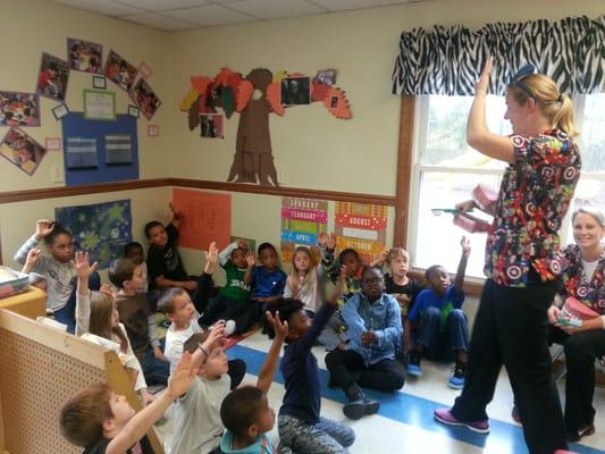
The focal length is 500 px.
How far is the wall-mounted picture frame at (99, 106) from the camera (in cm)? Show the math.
Opposite edges: (83, 104), (115, 104)
True size: about 23.1 cm
Apparent size = 115 - 83 = 32 px
Distance = focal length * true size / apparent size = 500 * 23.1 / 32 = 360.9 cm
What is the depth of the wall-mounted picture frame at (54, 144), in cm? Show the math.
Opposite edges: (44, 143), (61, 143)
True size: about 11.6 cm
Apparent size = 61 - 44 = 17 px
Distance = focal length * true size / apparent size = 500 * 11.6 / 17 = 341.2 cm
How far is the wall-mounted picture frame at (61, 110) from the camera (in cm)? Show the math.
Opposite edges: (53, 115), (67, 105)
True size: about 11.6 cm
Apparent size = sqrt((67 - 53)^2 + (115 - 105)^2) = 17 px
Distance = focal length * true size / apparent size = 500 * 11.6 / 17 = 341.2 cm
